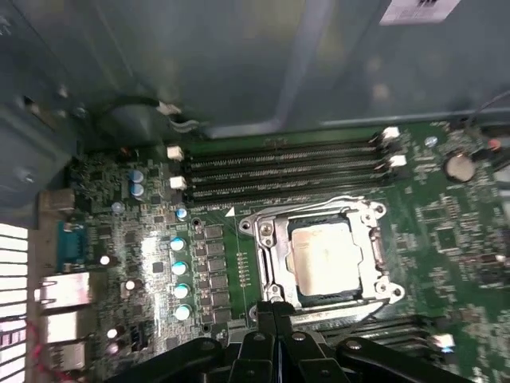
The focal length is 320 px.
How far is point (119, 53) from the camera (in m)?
0.135
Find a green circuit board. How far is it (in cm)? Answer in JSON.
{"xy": [443, 227], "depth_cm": 22.2}
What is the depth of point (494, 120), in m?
0.259
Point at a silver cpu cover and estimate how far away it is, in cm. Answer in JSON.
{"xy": [328, 257], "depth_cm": 20.2}
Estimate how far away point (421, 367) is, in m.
0.094
